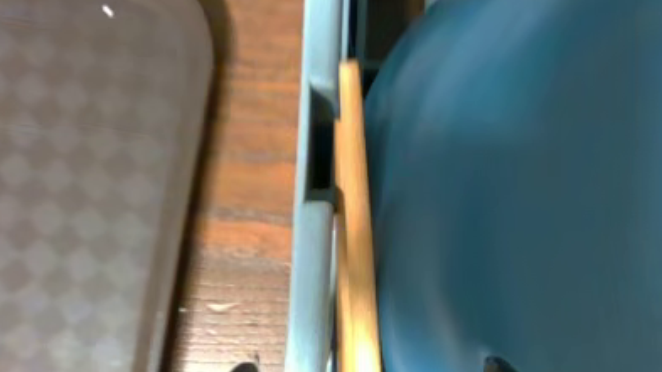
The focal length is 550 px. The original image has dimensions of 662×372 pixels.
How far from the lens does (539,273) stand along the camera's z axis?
13.4 cm

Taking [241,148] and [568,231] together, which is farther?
[241,148]

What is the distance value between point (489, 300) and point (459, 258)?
1.3 centimetres

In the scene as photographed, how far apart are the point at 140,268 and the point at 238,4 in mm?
122

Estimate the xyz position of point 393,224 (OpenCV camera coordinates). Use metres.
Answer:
(0.016, 0.010, 0.140)

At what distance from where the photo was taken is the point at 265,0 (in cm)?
24.6

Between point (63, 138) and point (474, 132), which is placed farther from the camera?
point (63, 138)

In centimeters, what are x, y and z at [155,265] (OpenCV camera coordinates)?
(-7.3, 3.3, 23.1)

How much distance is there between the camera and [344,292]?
0.443 ft

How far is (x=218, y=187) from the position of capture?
0.782 feet

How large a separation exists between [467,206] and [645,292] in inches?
1.96

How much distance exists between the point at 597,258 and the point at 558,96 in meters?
0.042

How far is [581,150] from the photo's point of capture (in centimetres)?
13.6

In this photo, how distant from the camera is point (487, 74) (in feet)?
0.462

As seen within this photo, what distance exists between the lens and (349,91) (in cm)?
13.3

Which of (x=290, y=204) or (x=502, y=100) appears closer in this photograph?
(x=502, y=100)

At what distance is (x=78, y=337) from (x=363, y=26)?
0.578ft

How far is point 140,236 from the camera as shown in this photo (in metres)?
0.234

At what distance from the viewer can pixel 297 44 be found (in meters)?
0.244

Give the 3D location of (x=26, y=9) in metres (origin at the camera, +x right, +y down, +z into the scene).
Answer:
(-0.132, -0.077, 0.247)

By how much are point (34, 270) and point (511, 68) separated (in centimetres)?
20.7
